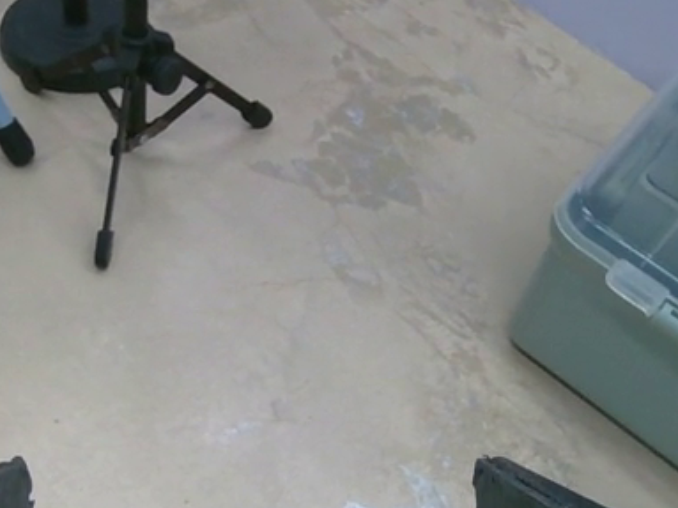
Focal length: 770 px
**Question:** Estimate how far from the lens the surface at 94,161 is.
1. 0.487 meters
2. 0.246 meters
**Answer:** 1

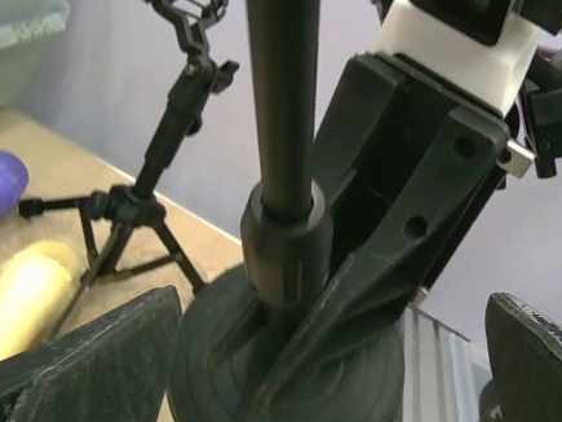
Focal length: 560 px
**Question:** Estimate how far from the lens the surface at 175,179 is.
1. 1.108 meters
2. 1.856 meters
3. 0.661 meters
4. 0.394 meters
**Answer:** 3

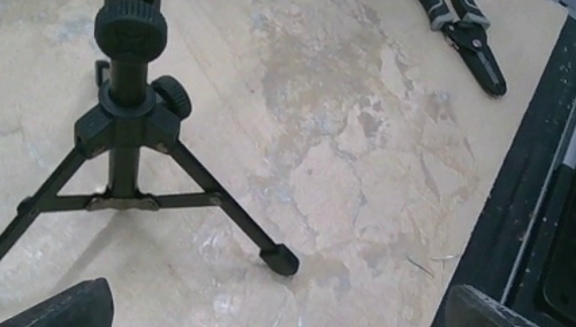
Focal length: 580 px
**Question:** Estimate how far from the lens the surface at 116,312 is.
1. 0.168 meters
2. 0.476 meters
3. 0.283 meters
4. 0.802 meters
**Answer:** 3

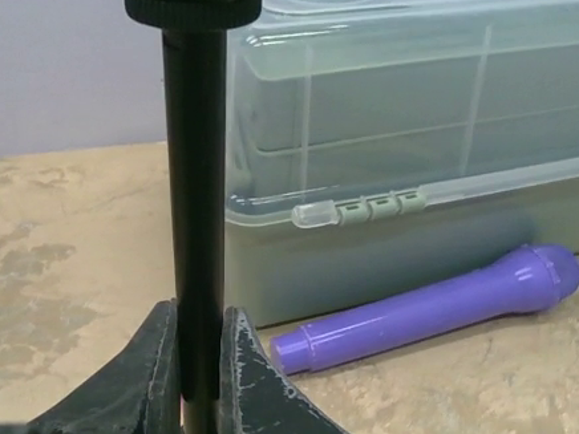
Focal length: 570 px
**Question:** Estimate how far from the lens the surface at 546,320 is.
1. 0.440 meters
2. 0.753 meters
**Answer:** 1

